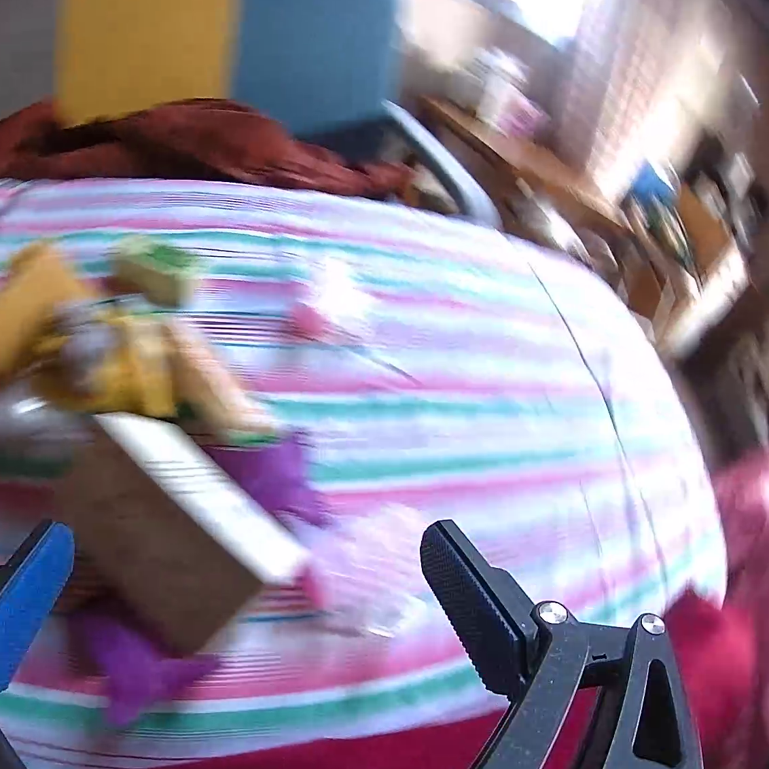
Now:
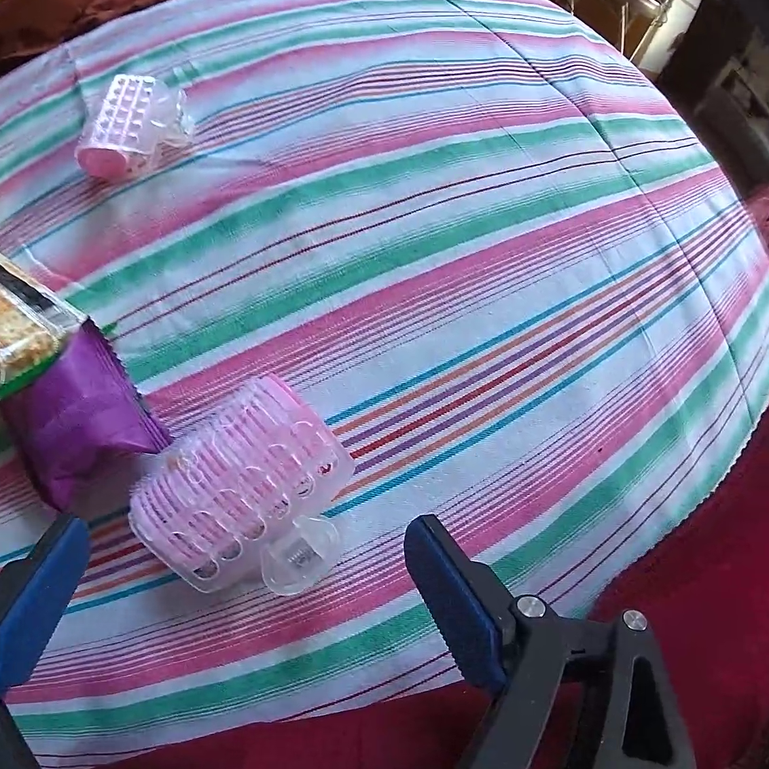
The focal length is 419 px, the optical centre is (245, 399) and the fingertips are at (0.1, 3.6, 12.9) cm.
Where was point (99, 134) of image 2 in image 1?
[316, 299]
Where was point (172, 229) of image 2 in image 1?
[340, 391]
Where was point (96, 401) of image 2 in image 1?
[294, 480]
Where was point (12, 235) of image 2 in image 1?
[214, 327]
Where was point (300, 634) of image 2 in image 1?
[363, 678]
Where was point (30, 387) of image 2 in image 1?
[253, 449]
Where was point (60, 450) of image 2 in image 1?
[259, 497]
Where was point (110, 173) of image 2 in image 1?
[307, 329]
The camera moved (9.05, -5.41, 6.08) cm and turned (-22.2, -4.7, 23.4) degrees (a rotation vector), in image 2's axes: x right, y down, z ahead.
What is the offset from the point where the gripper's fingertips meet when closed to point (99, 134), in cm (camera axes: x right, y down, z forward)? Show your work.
In image 1: (316, 299)
Lens distortion: too large to triangulate
Depth ≈ 16.8 cm
Right of the camera ≈ -7.3 cm
Down from the camera ≈ -13.1 cm
From the fingertips = (right, down, depth) − fingertips = (-7.3, -13.1, 16.8) − (0.1, 3.6, 12.9) = (-7.4, -16.7, 3.9) cm
Would the fingertips close on that exact spot? no
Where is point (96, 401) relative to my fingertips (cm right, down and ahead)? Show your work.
In image 1: (294, 480)
Lens distortion: small
With the camera's turn undone = (294, 480) rotated by (22.2, 4.7, -23.4) degrees = (325, 286)
Parallax in x = 325 − 96 = 229 px
Pixels from centre = 325 − 245 = 80 px
Depth = (focal length × move right − pixels from centre × move ahead) ÷ parallax = (419 × 9.05 − 80 × 6.08) ÷ 229 = (3791.95 − 486.4) ÷ 229 = 3305.55 ÷ 229 = 14.4 cm
Right of the camera ≈ -5.4 cm
Down from the camera ≈ 0.1 cm
From the fingertips = (right, down, depth) − fingertips = (-5.4, 0.1, 14.4) − (0.1, 3.6, 12.9) = (-5.5, -3.5, 1.5) cm
Would the fingertips close on that exact spot? no
